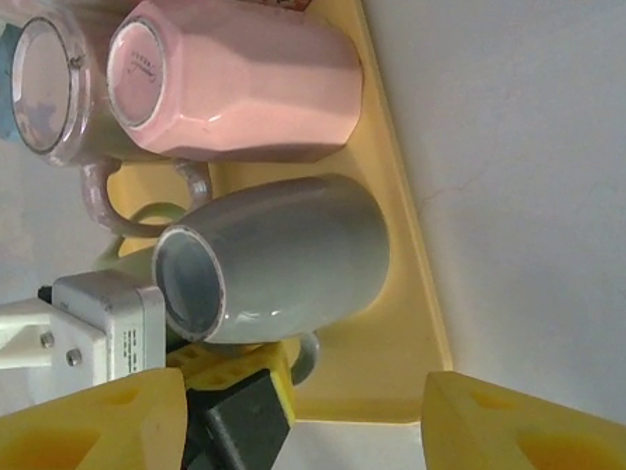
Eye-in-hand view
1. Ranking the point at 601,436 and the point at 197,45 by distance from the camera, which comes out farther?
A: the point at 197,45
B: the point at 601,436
A
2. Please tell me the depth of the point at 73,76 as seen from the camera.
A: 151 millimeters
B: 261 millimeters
B
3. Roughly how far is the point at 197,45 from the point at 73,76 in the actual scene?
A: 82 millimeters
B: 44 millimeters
A
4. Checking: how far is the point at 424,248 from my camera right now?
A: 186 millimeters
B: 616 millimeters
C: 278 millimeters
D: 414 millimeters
C
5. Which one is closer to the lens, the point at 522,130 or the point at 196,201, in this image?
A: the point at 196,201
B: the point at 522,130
B
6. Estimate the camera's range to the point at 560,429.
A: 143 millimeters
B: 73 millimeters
B
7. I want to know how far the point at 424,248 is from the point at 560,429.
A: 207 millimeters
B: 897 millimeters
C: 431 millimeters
A
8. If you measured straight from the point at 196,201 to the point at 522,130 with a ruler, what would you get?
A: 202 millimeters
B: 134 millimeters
A
